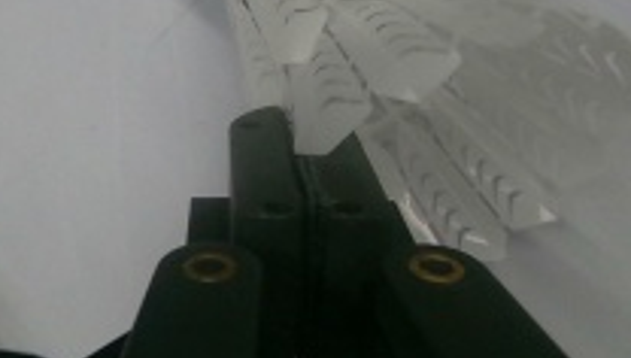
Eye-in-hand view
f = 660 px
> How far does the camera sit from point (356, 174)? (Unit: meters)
0.093 m
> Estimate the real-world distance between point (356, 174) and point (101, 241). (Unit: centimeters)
7.5 cm
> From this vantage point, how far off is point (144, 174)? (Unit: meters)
0.148 m
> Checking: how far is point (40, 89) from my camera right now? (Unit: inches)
6.1 in
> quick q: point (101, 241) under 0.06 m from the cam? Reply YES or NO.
NO
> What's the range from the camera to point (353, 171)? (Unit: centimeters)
9.5 cm
